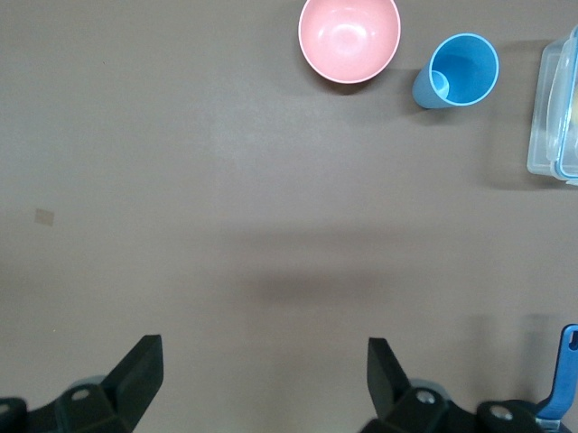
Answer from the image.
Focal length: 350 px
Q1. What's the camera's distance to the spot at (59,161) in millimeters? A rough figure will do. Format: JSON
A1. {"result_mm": 546}

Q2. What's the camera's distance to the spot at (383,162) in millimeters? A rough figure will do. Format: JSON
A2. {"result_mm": 540}

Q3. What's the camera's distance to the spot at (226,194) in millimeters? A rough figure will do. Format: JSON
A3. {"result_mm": 549}

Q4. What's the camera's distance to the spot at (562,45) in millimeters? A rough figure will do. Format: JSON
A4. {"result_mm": 492}

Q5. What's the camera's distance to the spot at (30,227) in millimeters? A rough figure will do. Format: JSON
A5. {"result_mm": 561}

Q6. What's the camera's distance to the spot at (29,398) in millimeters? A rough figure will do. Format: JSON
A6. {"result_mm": 604}

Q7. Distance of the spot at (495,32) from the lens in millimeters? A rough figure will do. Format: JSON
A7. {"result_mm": 512}

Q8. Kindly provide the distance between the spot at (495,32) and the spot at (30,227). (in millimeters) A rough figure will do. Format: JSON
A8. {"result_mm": 783}

